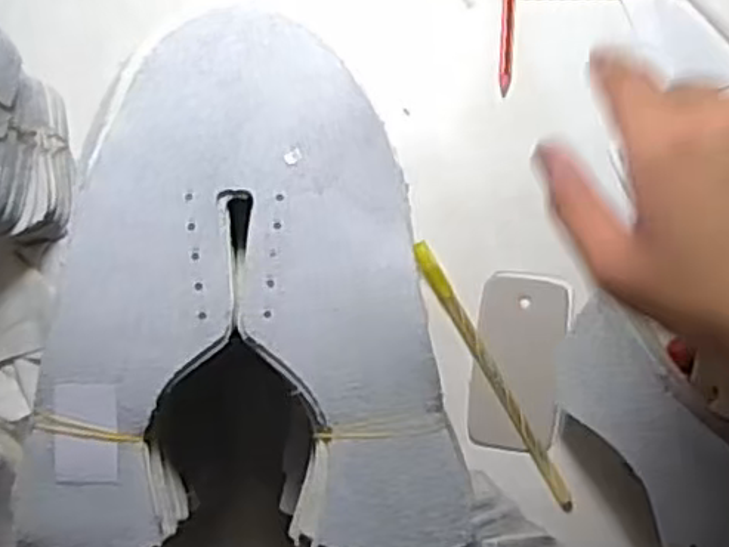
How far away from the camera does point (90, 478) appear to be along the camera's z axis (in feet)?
1.295

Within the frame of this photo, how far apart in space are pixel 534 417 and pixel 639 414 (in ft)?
0.242

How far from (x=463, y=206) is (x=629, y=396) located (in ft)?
0.521

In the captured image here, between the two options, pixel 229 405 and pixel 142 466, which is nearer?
pixel 142 466

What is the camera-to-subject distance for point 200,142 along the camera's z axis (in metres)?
0.425

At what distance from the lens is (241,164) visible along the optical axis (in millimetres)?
423

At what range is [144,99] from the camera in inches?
16.87

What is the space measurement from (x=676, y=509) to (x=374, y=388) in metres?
0.193

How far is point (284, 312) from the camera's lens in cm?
40.9

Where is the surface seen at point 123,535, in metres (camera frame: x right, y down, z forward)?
(-0.110, 0.120, 0.395)

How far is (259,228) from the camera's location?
0.417 meters

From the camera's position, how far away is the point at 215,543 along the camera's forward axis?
54.2 centimetres

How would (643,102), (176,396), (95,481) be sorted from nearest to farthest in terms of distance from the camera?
(643,102)
(95,481)
(176,396)

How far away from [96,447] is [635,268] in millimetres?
240

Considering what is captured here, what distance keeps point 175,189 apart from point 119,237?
35 mm

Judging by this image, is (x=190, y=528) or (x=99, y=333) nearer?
(x=99, y=333)

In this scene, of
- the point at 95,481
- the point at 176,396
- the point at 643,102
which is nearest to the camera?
the point at 643,102

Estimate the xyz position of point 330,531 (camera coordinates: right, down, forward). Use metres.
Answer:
(-0.016, 0.118, 0.405)

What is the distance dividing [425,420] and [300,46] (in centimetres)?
18.7

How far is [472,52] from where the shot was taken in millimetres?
594

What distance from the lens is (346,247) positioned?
414mm

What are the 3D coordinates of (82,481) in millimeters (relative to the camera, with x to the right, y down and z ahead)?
(-129, 95, 394)

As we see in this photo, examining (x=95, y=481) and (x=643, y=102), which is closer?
(x=643, y=102)
